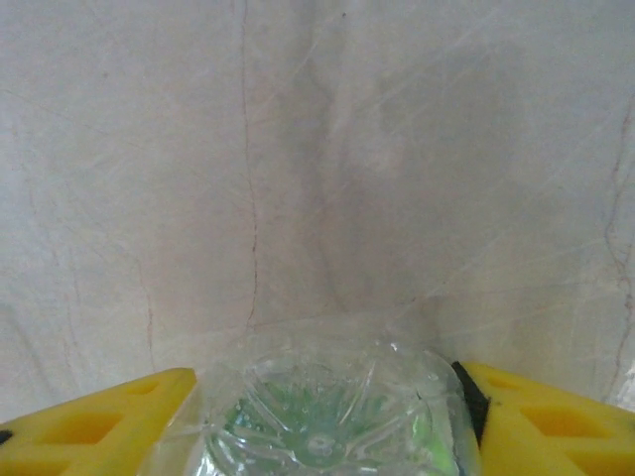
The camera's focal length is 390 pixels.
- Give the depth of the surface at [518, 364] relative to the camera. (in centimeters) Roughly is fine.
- The surface at [518, 364] lies at roughly 9 centimeters from the camera.
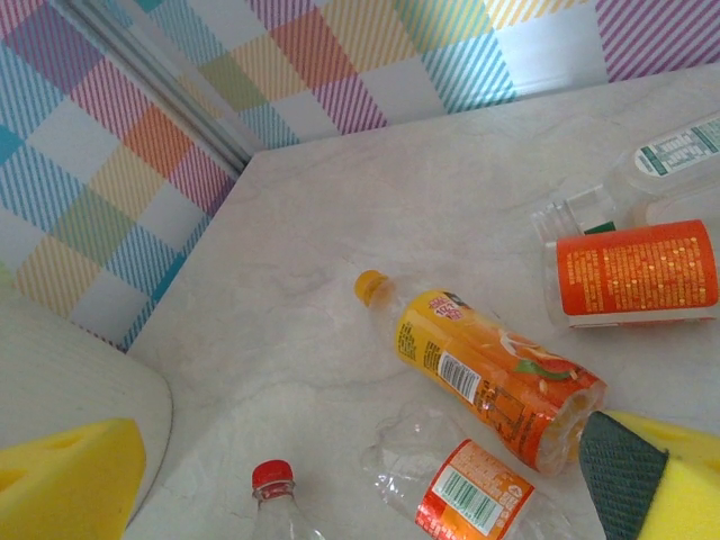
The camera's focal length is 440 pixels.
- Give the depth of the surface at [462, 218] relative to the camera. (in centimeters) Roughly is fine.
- The surface at [462, 218] lies at roughly 42 centimeters from the camera.
